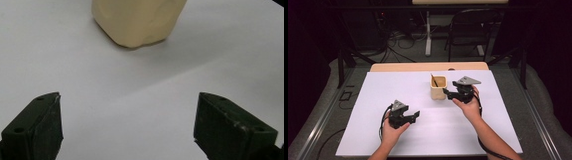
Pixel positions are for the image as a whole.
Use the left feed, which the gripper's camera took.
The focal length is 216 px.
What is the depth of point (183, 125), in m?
0.196
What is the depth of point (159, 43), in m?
0.266
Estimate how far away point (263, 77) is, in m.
0.268
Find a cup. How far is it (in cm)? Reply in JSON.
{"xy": [138, 12], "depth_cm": 20.1}
